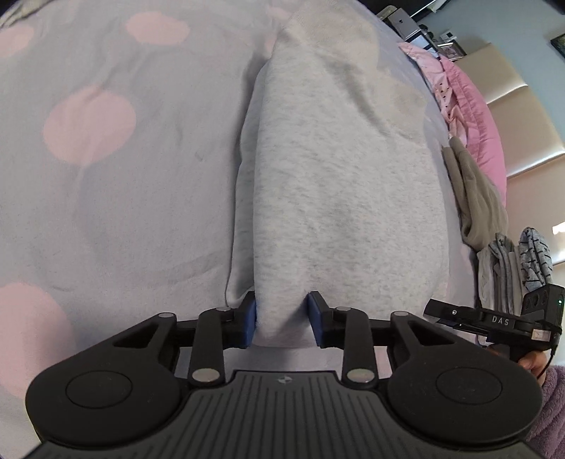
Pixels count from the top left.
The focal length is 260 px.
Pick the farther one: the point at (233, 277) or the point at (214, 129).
the point at (214, 129)
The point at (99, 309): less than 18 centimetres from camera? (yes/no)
yes
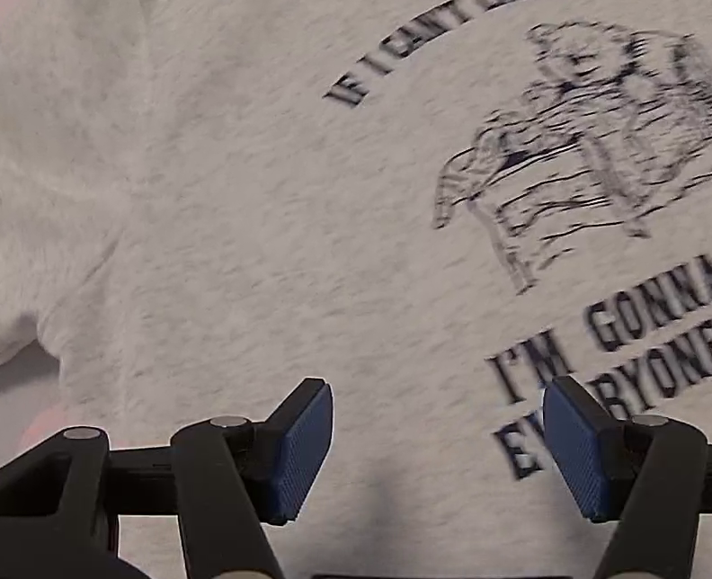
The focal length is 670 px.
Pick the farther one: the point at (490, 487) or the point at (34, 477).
the point at (490, 487)
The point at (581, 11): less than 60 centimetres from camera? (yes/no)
yes
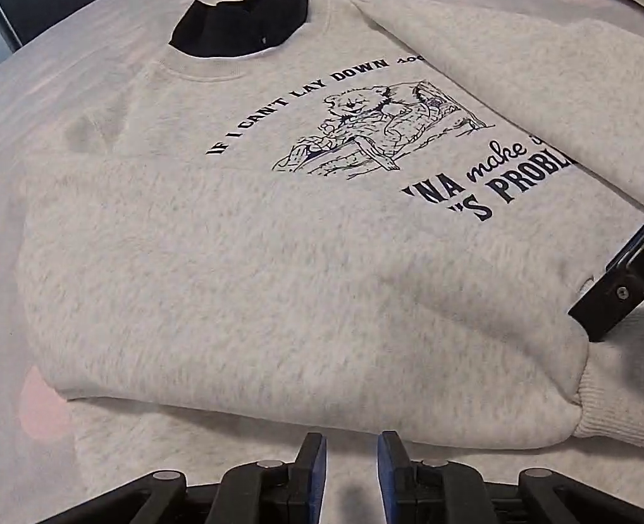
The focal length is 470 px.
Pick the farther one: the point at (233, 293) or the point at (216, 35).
the point at (216, 35)
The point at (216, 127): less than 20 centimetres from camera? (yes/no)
no
